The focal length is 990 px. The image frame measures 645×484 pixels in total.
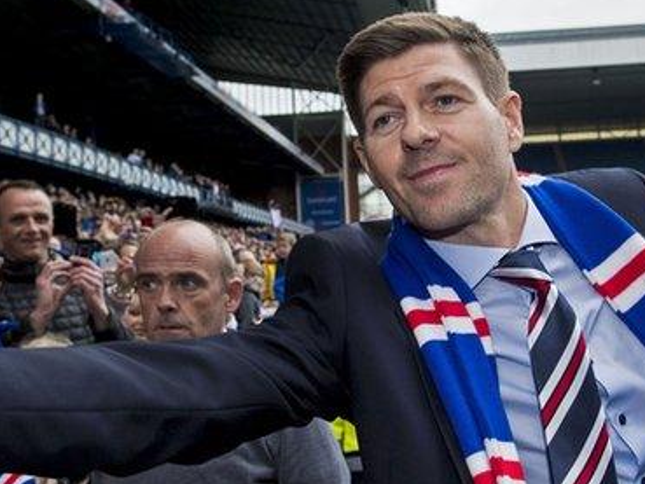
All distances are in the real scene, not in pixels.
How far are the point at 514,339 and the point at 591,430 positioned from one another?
0.20 m

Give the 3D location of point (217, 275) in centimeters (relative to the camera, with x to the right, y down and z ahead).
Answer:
(-30, 9, 280)

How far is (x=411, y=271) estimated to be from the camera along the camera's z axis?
1.80 metres

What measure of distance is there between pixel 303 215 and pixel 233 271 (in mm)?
38752

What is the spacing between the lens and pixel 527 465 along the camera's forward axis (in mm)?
1678

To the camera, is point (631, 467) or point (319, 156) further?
point (319, 156)

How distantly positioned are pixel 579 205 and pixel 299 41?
36320 millimetres

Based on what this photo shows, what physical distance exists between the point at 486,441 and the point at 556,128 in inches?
1746

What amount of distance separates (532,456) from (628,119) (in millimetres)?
44809

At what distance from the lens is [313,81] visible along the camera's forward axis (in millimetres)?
43701

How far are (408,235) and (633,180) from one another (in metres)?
0.54

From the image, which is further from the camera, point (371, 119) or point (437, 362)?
point (371, 119)

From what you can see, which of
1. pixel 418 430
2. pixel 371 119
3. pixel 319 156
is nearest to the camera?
pixel 418 430

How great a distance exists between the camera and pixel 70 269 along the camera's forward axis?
379cm

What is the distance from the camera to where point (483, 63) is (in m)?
1.97

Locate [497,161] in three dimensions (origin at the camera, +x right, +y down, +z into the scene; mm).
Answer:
(330, -153, 1919)

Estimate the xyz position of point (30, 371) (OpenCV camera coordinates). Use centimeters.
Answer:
(-40, 18, 132)

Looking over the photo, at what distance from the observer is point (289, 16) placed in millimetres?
34347

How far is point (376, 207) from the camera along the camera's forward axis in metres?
49.1

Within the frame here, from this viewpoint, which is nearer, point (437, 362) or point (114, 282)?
point (437, 362)

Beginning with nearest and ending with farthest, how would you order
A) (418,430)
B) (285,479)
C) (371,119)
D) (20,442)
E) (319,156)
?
(20,442) < (418,430) < (371,119) < (285,479) < (319,156)

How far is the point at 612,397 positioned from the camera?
1.81m

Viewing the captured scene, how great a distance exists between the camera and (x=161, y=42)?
2615 cm
